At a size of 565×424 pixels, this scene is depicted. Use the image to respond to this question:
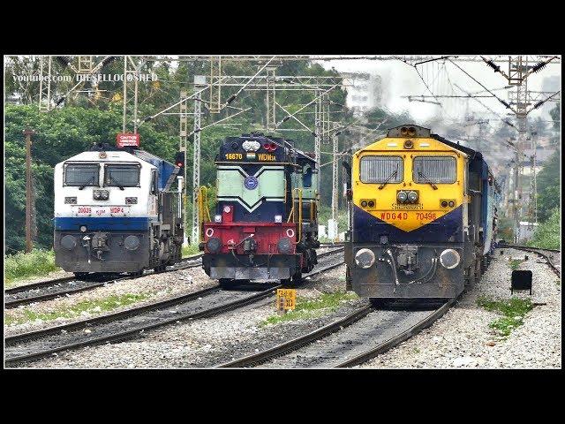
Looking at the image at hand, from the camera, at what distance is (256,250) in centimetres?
2594

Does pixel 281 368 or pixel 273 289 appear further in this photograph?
pixel 273 289

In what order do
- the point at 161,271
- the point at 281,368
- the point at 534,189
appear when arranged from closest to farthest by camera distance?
the point at 281,368, the point at 161,271, the point at 534,189

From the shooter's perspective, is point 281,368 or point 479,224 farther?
point 479,224

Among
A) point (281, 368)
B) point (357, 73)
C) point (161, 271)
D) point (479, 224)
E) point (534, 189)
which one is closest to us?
point (281, 368)

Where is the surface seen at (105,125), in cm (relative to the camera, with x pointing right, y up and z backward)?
(-661, 322, -4116)

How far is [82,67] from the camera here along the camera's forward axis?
39656 millimetres

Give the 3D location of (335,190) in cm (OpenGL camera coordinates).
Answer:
(240, 97, -4953)

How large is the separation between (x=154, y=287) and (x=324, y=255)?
1452 cm

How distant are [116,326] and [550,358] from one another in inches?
309

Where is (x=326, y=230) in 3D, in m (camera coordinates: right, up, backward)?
(2.24, -0.97, -56.53)

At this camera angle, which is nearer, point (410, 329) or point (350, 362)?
point (350, 362)

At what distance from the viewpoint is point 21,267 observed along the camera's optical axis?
29.3 m

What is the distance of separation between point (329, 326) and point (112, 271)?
33.2 feet

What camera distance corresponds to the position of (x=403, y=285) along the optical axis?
20.5 metres

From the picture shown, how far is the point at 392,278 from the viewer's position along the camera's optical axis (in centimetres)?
2053

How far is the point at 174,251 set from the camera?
32.2 m

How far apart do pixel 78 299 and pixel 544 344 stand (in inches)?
418

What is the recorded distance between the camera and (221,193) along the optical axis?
86.5ft

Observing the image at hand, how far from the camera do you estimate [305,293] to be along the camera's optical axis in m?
25.5

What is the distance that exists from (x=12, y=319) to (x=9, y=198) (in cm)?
1672

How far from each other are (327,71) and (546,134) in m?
13.3

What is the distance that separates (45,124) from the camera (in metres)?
38.7
